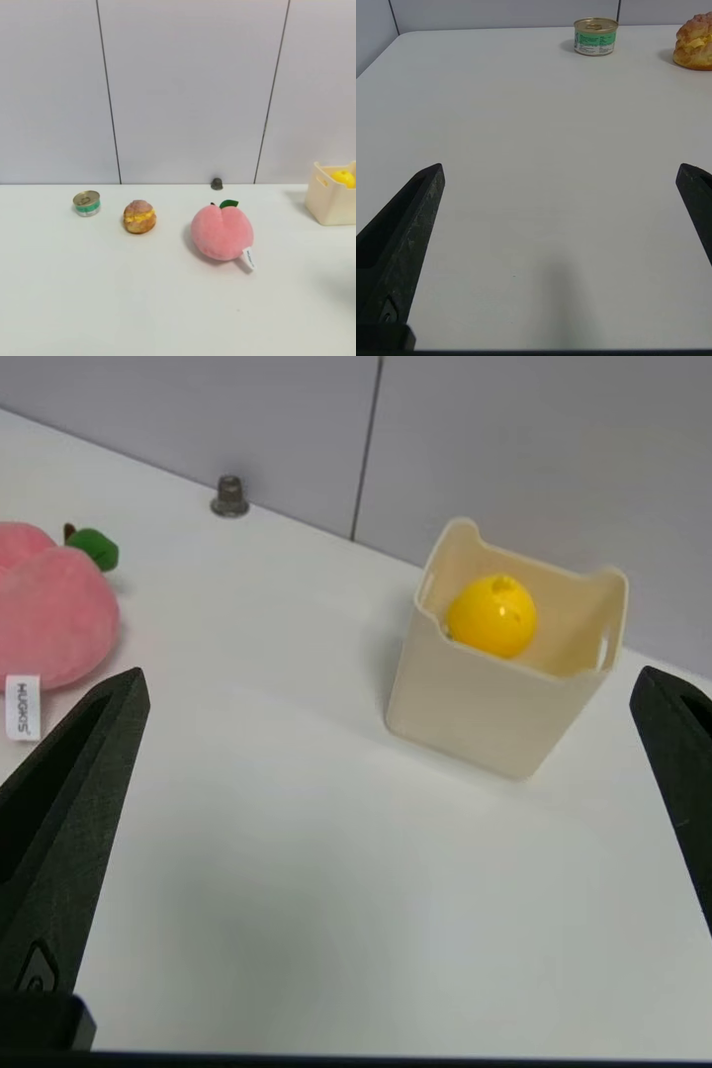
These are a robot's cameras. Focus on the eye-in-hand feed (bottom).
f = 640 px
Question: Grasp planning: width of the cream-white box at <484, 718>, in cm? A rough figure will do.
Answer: 11

